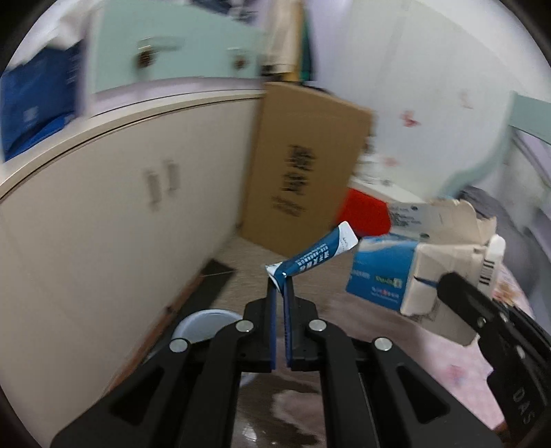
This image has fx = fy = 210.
Q: Along the viewing direction, how far away is the blue toothpaste tube at (312, 257), in centimetres? Just the number.
A: 12.1
Q: Say the depth of the spot at pixel (364, 291). Answer in centimetres. Just the number.
A: 13.5
Q: Is it the cream cabinet at (103, 214) or the spot at pixel (281, 282) that's farther from the camera?
A: cream cabinet at (103, 214)
Q: Which is the closer of the two, the spot at pixel (392, 131) or the tall cardboard box at (307, 172)?
A: tall cardboard box at (307, 172)
